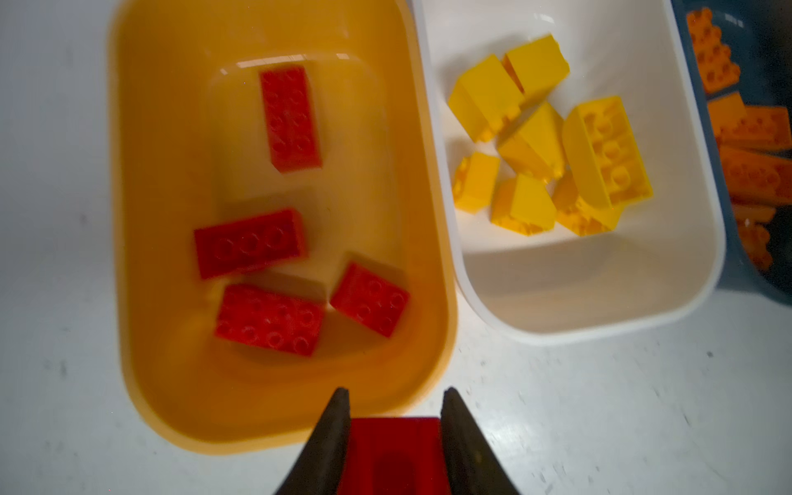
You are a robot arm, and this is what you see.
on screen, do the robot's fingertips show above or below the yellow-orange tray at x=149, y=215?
below

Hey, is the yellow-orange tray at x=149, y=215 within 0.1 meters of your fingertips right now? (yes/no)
no

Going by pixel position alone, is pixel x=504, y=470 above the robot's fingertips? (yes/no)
no

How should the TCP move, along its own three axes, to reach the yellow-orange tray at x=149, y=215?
left 0.132 meters; up 0.032 meters; forward 0.078 meters

